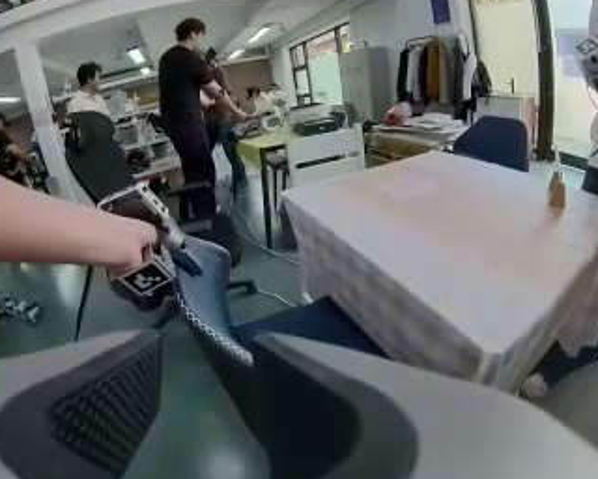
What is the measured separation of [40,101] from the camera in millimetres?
2124

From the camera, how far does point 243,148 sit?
75.13 inches

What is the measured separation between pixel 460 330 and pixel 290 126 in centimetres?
169.5

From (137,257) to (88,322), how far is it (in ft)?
5.100

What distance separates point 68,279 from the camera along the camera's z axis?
1.719 meters

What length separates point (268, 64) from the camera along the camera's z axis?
204.91 inches

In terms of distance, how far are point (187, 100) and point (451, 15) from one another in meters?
3.569

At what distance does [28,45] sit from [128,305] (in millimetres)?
3300

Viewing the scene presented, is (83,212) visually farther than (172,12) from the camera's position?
No

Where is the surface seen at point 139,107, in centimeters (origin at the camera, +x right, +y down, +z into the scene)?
(-193.3, -164.6, 288.4)

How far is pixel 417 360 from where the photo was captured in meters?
0.480

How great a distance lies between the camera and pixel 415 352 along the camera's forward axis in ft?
1.579

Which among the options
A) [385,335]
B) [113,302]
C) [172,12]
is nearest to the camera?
[385,335]

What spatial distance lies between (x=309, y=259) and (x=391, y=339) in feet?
1.123

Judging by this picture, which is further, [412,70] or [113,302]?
[412,70]

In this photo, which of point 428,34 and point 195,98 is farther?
point 428,34

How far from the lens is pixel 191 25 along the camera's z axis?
1711 millimetres

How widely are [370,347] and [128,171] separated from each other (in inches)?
51.05

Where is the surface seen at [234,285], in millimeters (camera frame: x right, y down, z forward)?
(-350, 262, 1564)

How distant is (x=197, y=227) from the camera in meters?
0.959

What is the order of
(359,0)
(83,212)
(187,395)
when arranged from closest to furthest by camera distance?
1. (83,212)
2. (187,395)
3. (359,0)

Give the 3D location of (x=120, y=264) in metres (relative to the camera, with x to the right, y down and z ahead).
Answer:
(-0.200, 0.035, 0.281)

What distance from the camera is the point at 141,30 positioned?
296.3 cm
